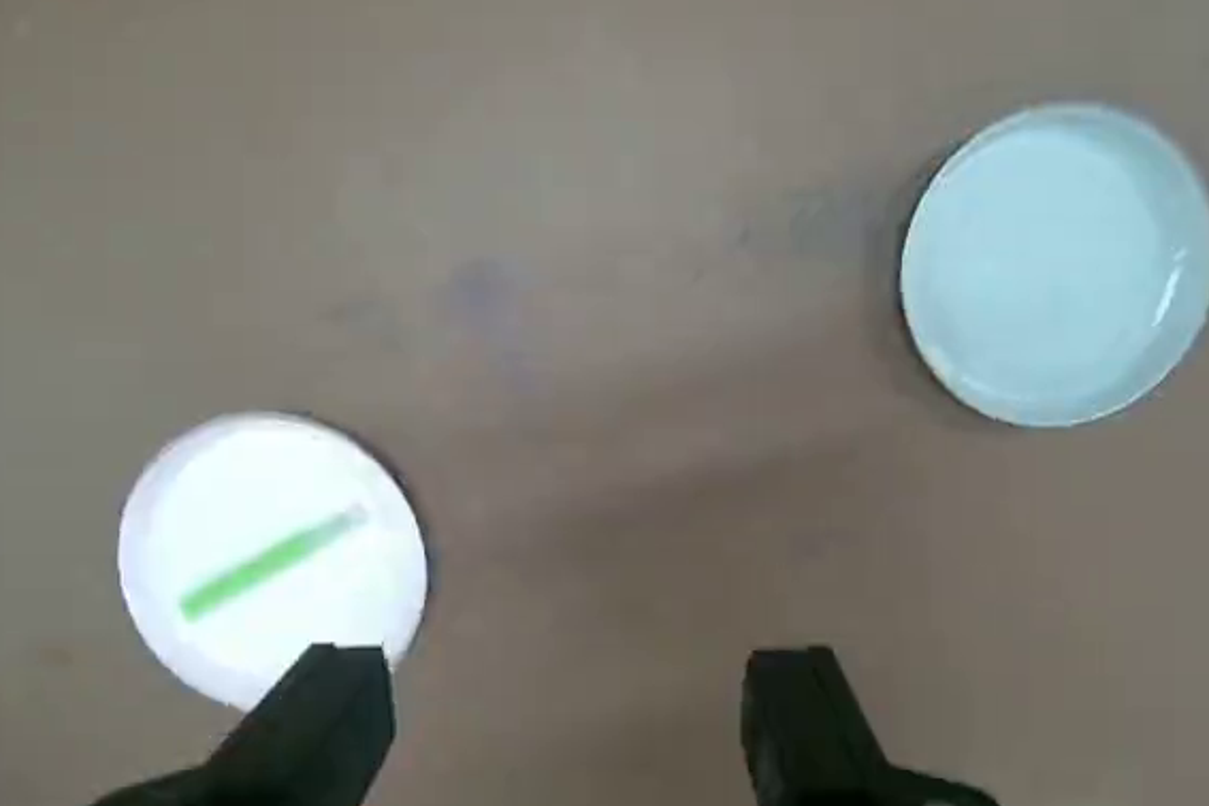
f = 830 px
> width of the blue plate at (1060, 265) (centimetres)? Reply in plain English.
The physical width of the blue plate at (1060, 265) comes out to 19.0 cm.
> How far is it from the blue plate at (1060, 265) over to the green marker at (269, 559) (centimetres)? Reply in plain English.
The direct distance between the blue plate at (1060, 265) and the green marker at (269, 559) works out to 51.1 cm.
